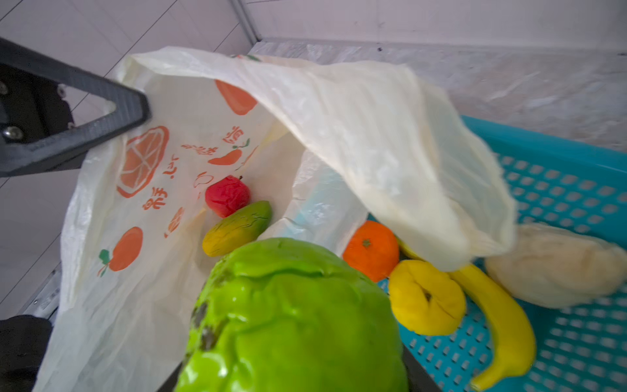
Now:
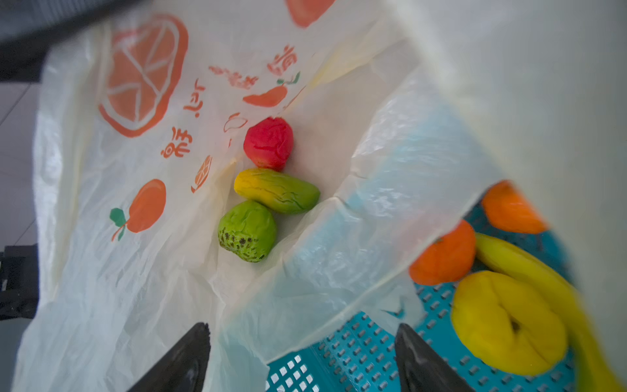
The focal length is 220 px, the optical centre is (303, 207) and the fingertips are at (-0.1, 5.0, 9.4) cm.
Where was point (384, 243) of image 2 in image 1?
[322, 241]
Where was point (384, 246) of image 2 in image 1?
[323, 242]
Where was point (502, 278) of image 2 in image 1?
[413, 262]
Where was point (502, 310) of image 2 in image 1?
[416, 285]
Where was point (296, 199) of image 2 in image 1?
[258, 215]
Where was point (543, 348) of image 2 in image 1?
[448, 307]
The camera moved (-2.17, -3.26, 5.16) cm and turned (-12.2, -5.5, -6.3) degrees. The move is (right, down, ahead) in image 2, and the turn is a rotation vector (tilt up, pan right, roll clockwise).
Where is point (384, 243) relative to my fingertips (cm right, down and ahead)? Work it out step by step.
Same point in image 1: (322, 241)
Lens distortion: small
Corrected for the turn = (322, 241) rotated by (12.2, 5.5, 6.3) degrees = (342, 197)
Disparity in y = 197 − 243 = -46 px
Pixels from centre = 197 − 207 = -10 px
Depth = (focal length × move down − pixels from centre × move ahead) ÷ disparity = (220 × (-3.26) − (-10) × 5.16) ÷ (-46) = (-717.2 − (-51.6)) ÷ (-46) = -665.6 ÷ (-46) = 14.5 cm
Right of the camera ≈ 5.3 cm
Down from the camera ≈ 2.2 cm
From the fingertips = (right, down, depth) − fingertips = (5.3, 2.2, 14.5) − (-0.1, 5.0, 9.4) = (5.4, -2.8, 5.1) cm
Would closing now pinch that exact spot? no
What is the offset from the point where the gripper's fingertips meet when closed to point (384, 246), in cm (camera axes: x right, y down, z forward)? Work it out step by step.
Same point in image 1: (323, 242)
Lens distortion: small
Corrected for the turn = (323, 242) rotated by (12.2, 5.5, 6.3) degrees = (343, 198)
Disparity in y = 198 − 246 = -48 px
Pixels from centre = 198 − 207 = -9 px
Depth = (focal length × move down − pixels from centre × move ahead) ÷ disparity = (220 × (-3.26) − (-9) × 5.16) ÷ (-48) = (-717.2 − (-46.44)) ÷ (-48) = -670.76 ÷ (-48) = 14.0 cm
Right of the camera ≈ 5.1 cm
Down from the camera ≈ 2.3 cm
From the fingertips = (right, down, depth) − fingertips = (5.1, 2.3, 14.0) − (-0.1, 5.0, 9.4) = (5.2, -2.7, 4.6) cm
Would closing now pinch that exact spot? no
